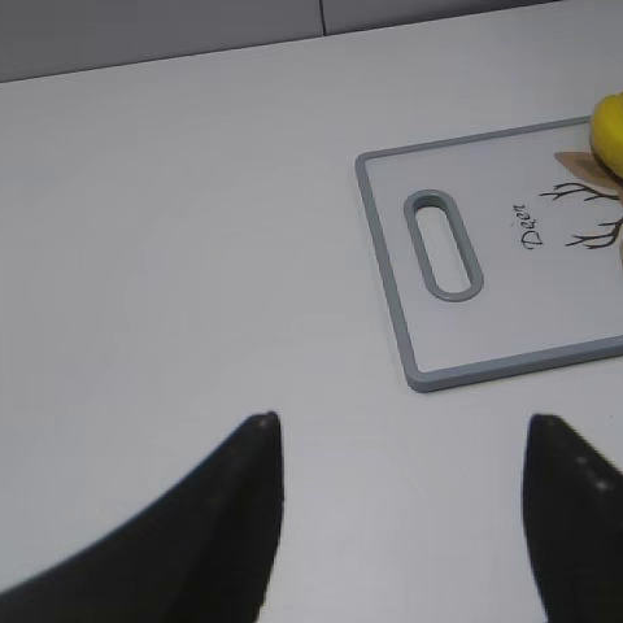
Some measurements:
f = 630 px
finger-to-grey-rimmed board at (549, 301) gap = 31.4 centimetres.
